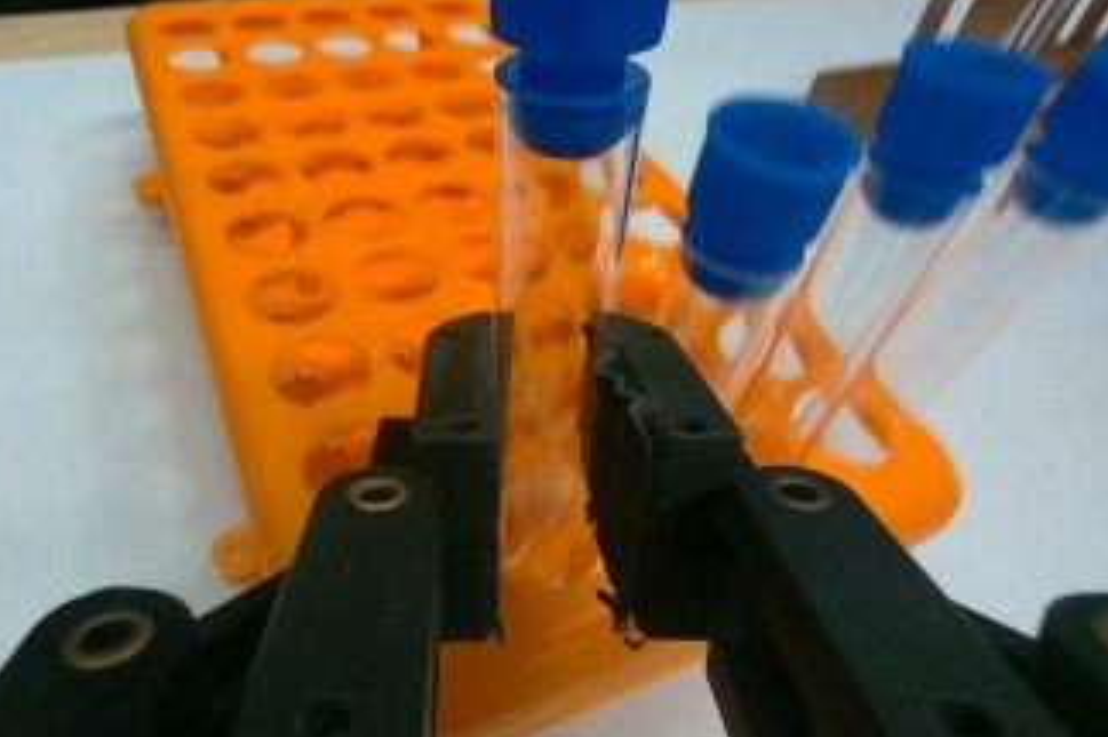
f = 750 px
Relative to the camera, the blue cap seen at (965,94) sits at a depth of 8.2 cm.
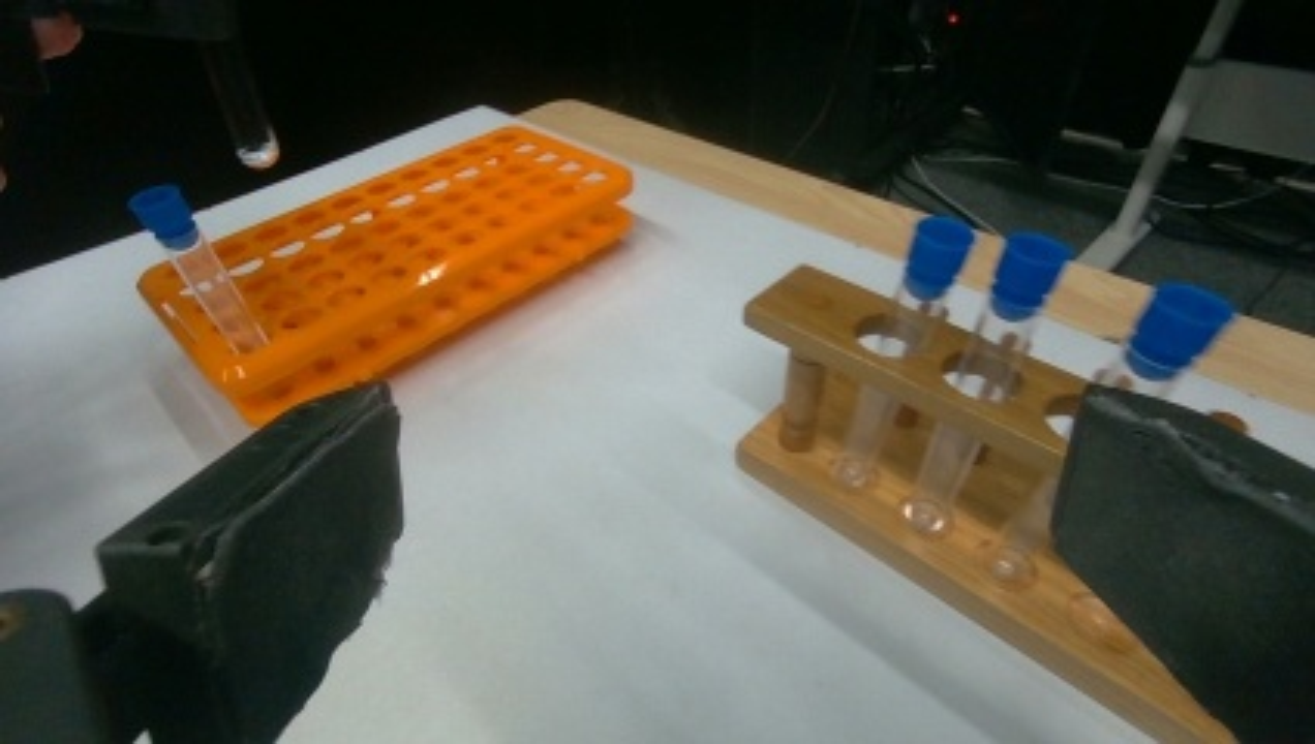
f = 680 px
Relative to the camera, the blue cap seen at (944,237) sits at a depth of 18.1 cm.
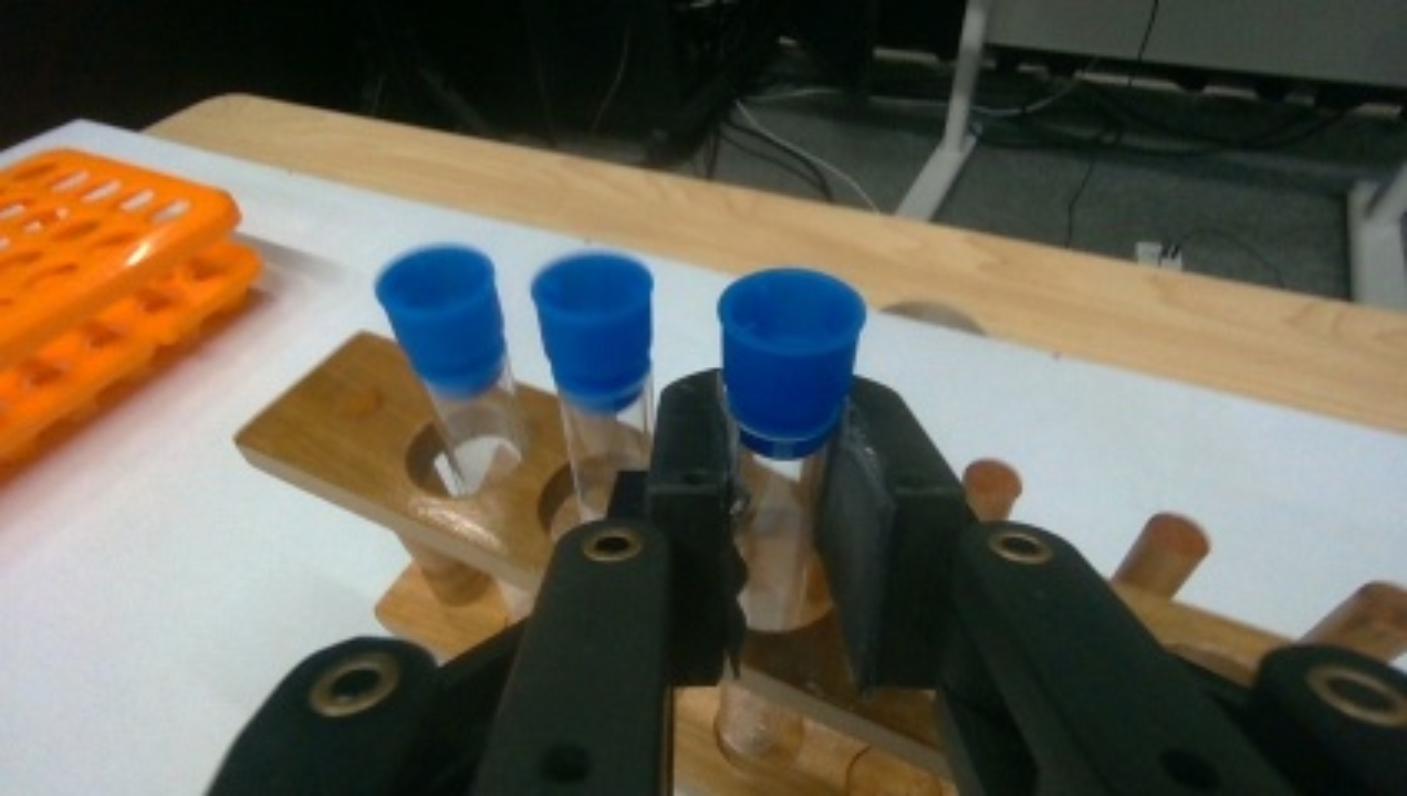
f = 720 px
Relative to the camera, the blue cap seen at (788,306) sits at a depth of 7.0 cm.
